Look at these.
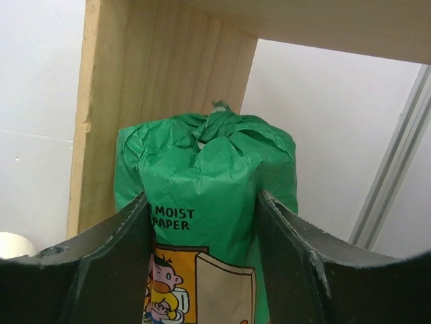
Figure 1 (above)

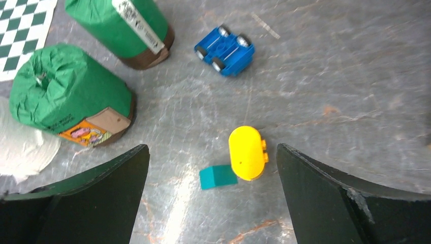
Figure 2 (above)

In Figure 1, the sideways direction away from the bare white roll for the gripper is right.
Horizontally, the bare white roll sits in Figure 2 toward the left.
